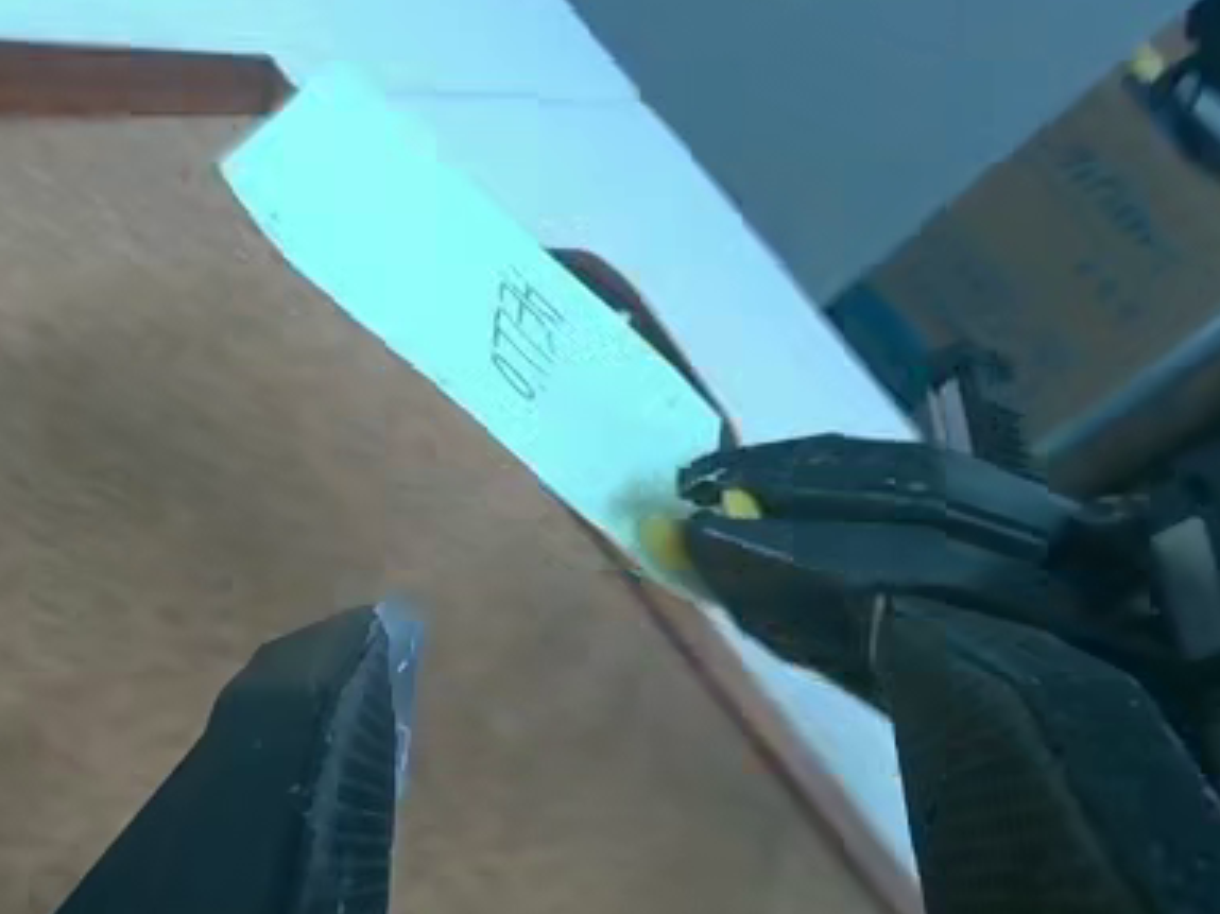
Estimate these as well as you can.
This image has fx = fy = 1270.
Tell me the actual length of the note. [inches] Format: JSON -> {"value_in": 2.7}
